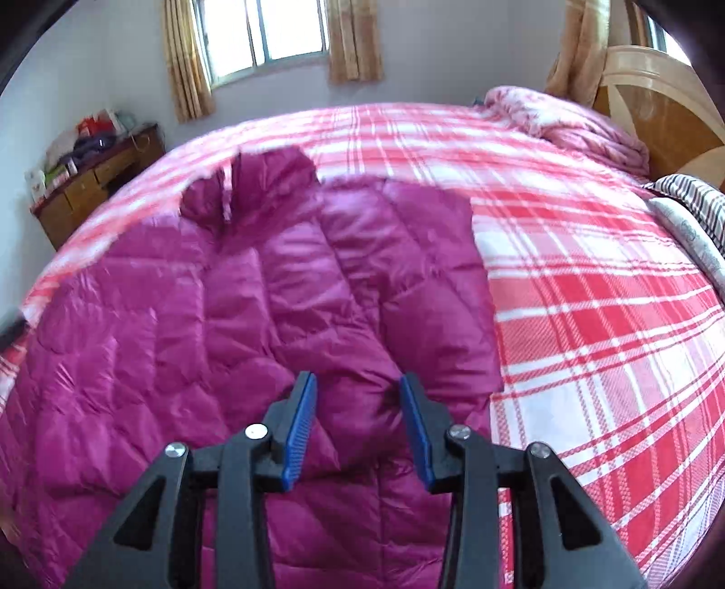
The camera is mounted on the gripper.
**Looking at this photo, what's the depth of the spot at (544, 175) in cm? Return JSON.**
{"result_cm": 32.5}

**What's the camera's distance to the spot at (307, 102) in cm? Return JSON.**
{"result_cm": 140.7}

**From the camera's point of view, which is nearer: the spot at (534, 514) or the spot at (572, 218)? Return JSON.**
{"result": "spot at (534, 514)"}

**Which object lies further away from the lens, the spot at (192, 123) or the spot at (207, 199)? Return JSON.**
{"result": "spot at (192, 123)"}

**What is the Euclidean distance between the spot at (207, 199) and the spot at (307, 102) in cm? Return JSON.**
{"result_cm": 167.9}

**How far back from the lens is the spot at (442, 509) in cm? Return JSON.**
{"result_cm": 9.0}

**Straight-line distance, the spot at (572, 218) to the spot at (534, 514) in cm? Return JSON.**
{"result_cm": 33.0}

